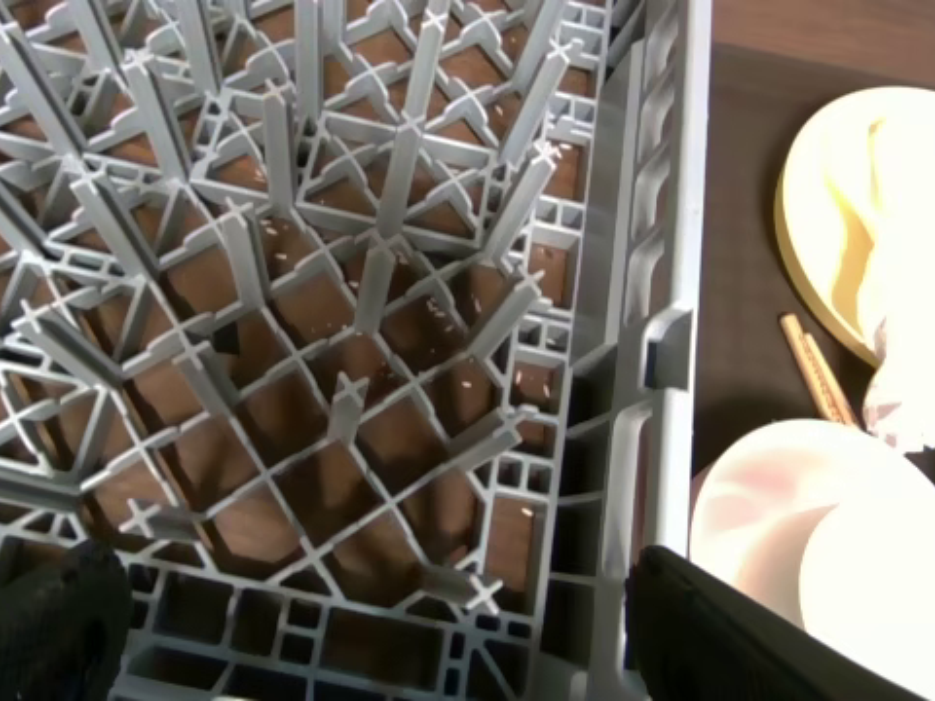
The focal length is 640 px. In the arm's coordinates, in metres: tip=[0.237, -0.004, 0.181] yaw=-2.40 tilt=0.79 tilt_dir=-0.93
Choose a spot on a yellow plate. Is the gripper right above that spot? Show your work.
Yellow plate: at (821, 232)
Where the gripper would land: (329, 569)
Error right in the picture ~ 0.257 m
Error up in the picture ~ 0.173 m
Picture right, in the arm's axes = (cos(yaw), sin(yaw)) = (cos(-2.40), sin(-2.40)) = (-0.737, -0.675)
Picture up, in the arm's axes = (-sin(yaw), cos(yaw)) = (0.675, -0.737)
Move = error right * picture right + error up * picture up = 0.257 * (-0.737, -0.675) + 0.173 * (0.675, -0.737) = (-0.073, -0.301) m
New position = tip + move = (0.237, -0.004) + (-0.073, -0.301) = (0.164, -0.305) m
Distance to move = sqrt((-0.073)**2 + (-0.301)**2) = 0.310 m
Lined up (within 0.02 m)? 0.310 >= 0.02, so no
